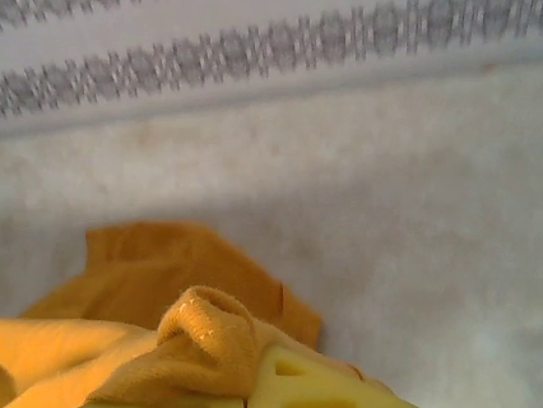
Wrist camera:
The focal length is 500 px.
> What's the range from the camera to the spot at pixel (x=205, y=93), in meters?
0.653 meters
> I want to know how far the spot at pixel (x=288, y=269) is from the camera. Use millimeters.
511 millimeters
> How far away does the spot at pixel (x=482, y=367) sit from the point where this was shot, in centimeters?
42.7 centimeters
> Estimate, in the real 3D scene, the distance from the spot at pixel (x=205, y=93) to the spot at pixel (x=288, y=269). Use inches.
10.8 inches
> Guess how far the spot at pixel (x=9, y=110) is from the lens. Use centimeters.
67.7 centimeters
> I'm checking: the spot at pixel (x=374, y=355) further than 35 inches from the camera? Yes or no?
No
